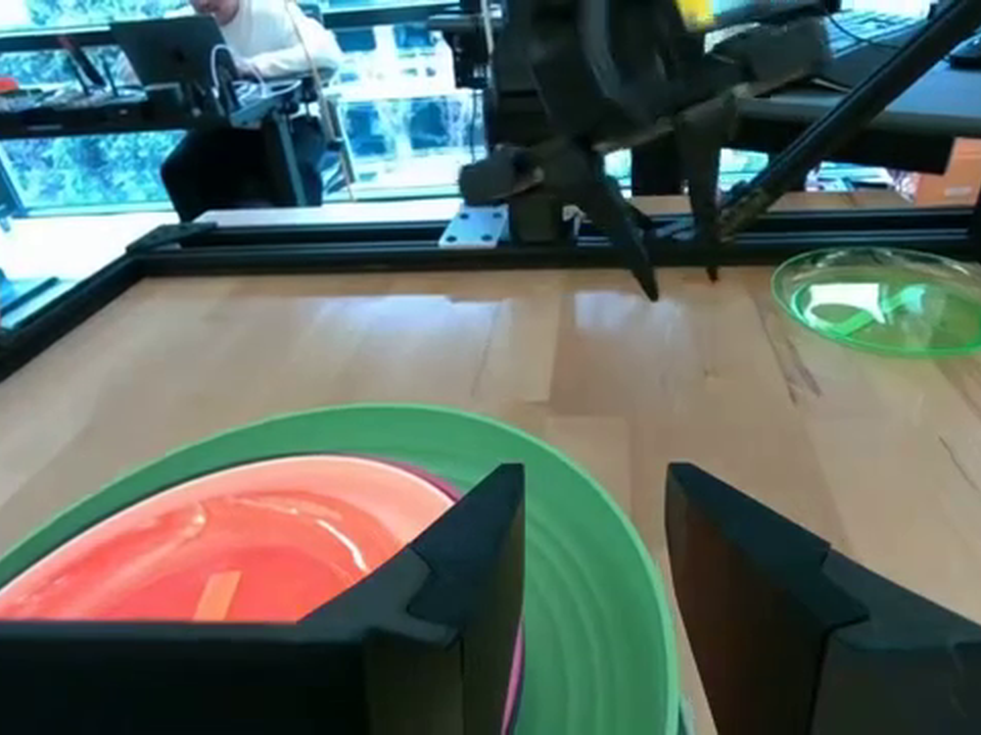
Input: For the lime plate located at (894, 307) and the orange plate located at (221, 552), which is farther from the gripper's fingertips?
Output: lime plate
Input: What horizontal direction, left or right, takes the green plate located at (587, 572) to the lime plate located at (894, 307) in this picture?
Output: right
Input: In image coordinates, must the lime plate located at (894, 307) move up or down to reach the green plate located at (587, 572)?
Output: down
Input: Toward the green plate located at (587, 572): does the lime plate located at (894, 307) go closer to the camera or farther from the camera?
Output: closer
